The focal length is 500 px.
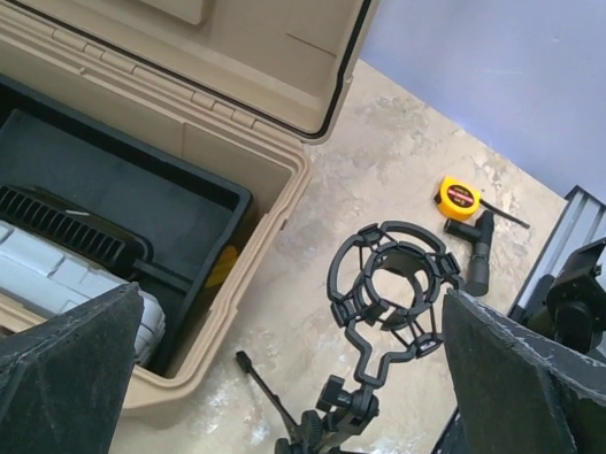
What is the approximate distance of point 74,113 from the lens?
1.505ft

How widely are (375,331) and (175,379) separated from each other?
24.6 centimetres

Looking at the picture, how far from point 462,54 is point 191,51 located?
475mm

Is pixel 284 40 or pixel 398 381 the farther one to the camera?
pixel 398 381

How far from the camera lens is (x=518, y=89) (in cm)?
72.7

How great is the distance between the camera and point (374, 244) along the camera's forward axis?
0.350 metres

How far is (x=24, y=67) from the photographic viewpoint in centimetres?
45.6

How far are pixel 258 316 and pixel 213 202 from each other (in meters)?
0.129

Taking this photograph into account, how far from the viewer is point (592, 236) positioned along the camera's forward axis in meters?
0.699

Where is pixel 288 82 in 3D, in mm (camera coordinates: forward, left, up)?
(439, 13, 129)

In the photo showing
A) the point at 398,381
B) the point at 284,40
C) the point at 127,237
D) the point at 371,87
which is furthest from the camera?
the point at 371,87

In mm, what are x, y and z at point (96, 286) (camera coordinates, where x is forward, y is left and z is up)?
(348, 144, -41)

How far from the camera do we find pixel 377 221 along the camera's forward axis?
0.633 m

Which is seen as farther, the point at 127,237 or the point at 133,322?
the point at 127,237

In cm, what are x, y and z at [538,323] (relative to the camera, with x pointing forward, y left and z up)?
(53.2, -25.8, -10.6)

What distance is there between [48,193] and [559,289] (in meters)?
0.510

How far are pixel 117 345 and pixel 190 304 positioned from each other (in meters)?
0.304

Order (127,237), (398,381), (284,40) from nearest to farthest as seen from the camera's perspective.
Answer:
(284,40)
(127,237)
(398,381)

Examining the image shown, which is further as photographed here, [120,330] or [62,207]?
[62,207]

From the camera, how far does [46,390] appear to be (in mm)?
95

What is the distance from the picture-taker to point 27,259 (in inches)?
13.58

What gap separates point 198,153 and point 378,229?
19.6cm

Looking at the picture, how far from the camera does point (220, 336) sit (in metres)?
0.322
